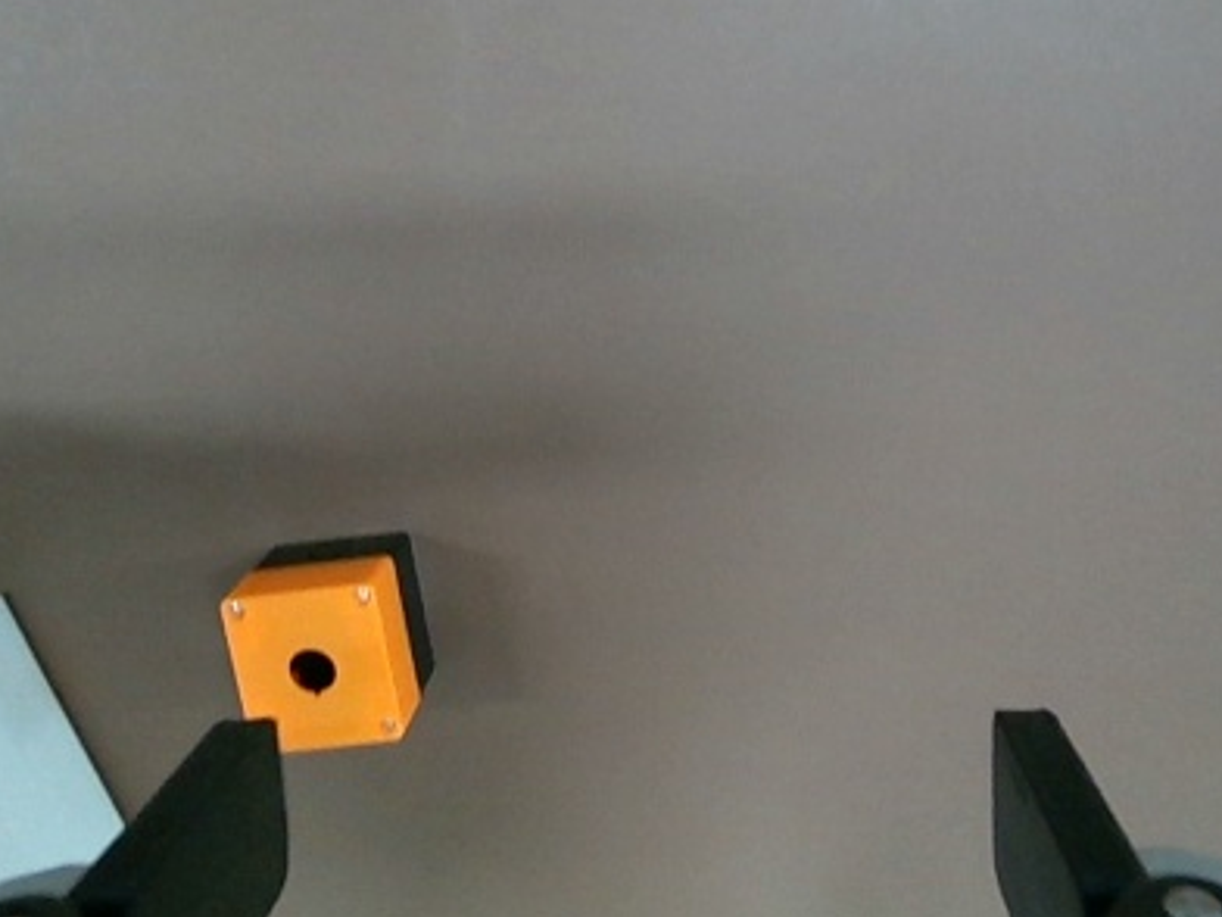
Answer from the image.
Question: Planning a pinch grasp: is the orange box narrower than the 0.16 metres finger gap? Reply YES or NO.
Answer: YES

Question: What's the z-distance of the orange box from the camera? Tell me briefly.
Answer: Somewhere near 0.544 metres.

